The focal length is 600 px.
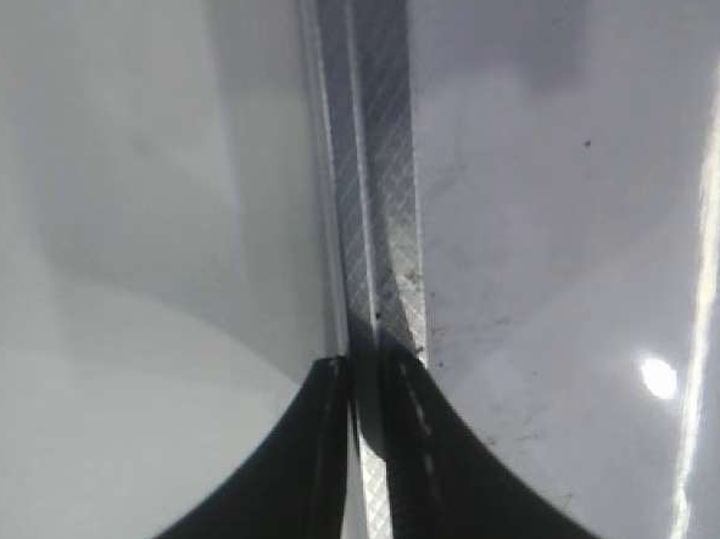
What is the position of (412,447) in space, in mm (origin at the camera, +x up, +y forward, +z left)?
(-25, 86, -7)

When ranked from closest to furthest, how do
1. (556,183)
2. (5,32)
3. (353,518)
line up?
(5,32), (556,183), (353,518)

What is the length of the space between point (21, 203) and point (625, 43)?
11.0 cm

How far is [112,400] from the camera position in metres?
0.118

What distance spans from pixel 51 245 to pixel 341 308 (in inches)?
2.10

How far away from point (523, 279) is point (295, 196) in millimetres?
48

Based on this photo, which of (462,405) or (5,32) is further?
(462,405)

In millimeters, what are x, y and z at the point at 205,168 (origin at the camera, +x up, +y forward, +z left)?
(18, 106, 28)

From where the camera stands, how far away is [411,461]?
8.4cm

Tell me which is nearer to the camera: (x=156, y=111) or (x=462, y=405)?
(x=156, y=111)

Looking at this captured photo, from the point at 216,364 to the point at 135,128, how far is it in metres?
0.048

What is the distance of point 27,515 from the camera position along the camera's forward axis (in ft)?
0.402

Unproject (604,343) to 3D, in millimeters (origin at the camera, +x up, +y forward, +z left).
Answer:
(-16, 130, -52)

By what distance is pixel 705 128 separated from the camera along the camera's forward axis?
117 millimetres

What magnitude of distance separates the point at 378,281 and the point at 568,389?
5.1 centimetres

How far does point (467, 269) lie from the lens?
4.62 inches

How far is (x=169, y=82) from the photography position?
3.94 inches

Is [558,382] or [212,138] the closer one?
[212,138]

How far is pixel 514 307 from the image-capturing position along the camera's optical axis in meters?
0.122

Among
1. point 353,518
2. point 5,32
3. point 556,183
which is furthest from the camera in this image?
point 353,518

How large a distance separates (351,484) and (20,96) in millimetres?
98

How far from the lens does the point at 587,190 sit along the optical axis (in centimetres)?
11.7

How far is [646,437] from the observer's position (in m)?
0.142
